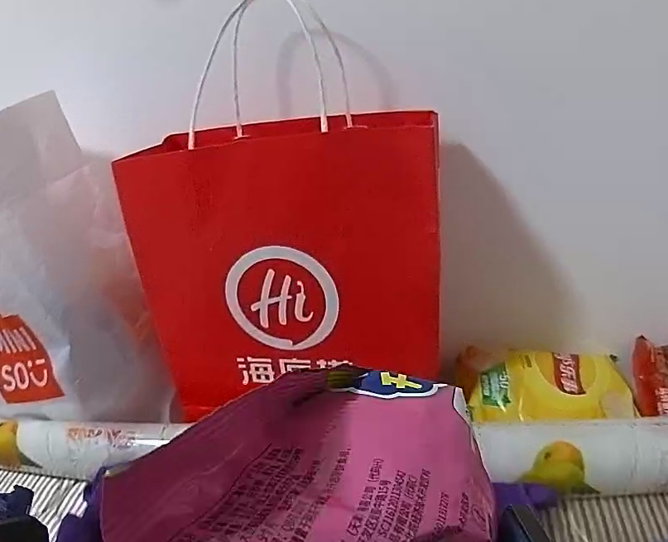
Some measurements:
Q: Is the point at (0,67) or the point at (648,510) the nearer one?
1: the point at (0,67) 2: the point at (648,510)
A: 2
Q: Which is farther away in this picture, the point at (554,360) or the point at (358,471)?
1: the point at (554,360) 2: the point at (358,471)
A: 1
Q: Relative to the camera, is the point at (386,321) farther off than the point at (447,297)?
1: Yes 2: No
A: 2
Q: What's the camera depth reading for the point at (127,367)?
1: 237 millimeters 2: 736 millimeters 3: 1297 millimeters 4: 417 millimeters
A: 4
